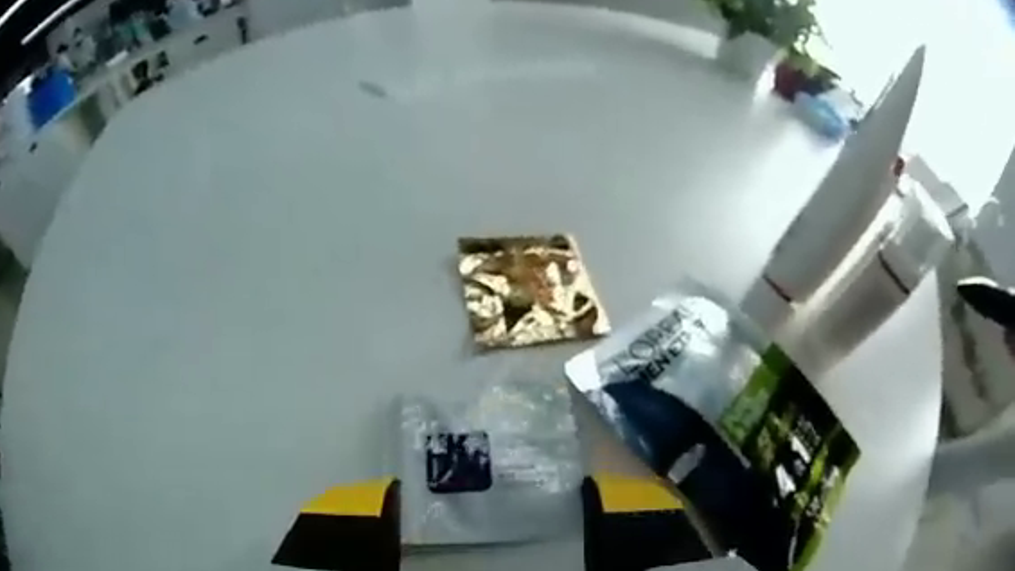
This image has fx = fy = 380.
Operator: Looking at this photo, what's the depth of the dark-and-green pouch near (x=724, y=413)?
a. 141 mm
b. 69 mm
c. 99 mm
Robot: a
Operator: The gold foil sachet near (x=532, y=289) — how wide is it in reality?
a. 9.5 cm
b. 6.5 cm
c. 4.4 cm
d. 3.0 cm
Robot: b
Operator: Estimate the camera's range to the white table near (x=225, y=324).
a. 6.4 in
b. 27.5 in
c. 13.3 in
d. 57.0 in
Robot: a
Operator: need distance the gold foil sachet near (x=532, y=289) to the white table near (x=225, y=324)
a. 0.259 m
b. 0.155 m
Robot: b
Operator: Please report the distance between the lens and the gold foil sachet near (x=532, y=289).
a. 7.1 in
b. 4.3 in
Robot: a
